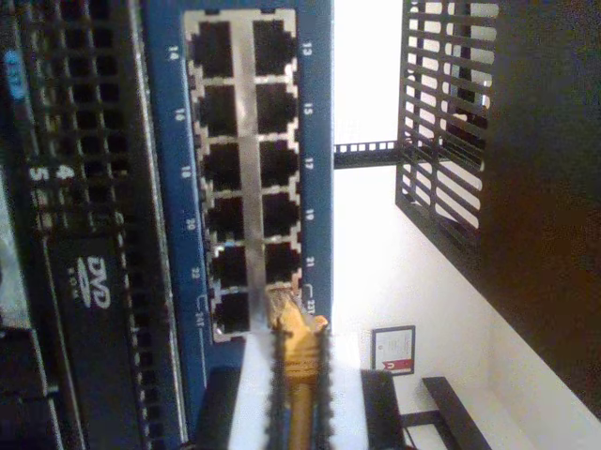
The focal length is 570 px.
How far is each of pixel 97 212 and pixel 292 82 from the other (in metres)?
0.056

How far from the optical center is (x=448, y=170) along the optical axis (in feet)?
1.492

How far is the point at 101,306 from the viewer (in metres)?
0.141

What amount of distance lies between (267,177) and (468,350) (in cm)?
200.7

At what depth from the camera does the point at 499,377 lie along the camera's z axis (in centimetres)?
204.7

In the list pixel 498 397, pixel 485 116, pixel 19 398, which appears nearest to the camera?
pixel 19 398

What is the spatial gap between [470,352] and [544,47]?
185.2 cm

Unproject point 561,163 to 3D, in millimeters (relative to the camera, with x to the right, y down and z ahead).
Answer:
(134, -32, 305)

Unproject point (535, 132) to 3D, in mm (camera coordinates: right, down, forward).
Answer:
(129, -51, 326)

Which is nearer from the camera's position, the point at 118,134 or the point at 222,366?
the point at 118,134

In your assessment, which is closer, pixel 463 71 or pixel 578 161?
pixel 578 161

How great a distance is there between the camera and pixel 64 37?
0.393 ft

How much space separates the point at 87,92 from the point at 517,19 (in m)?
0.287

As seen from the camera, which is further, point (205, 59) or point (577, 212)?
point (577, 212)

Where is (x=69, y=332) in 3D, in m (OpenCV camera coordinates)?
(-0.058, 0.027, 0.141)

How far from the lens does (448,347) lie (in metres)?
1.997

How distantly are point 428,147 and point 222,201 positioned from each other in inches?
14.76

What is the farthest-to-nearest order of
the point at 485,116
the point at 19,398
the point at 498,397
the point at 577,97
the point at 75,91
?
1. the point at 498,397
2. the point at 485,116
3. the point at 577,97
4. the point at 19,398
5. the point at 75,91

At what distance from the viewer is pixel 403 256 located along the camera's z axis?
182.0 cm

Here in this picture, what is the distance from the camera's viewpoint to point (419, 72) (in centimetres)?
50.3

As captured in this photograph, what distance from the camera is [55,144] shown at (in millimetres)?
126

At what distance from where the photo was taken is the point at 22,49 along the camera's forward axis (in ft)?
0.385

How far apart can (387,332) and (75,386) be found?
1.848 m
